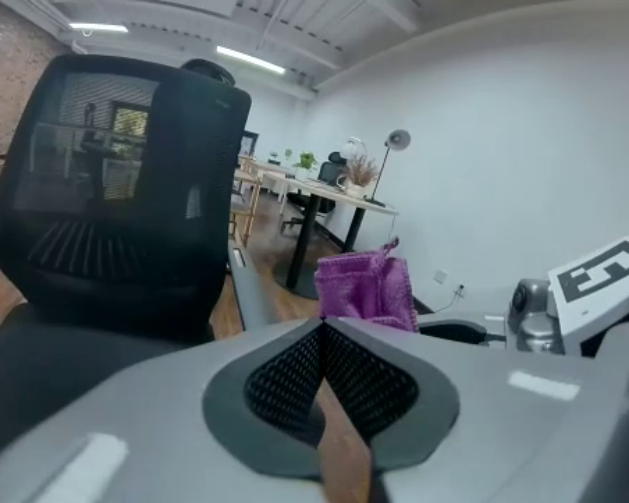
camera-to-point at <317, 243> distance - 2.67 m
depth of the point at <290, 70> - 3.57 m
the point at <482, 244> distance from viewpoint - 1.22 m
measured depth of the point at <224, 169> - 0.36 m
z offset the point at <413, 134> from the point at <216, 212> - 1.35 m
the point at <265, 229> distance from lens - 2.53 m
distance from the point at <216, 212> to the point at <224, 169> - 0.08 m
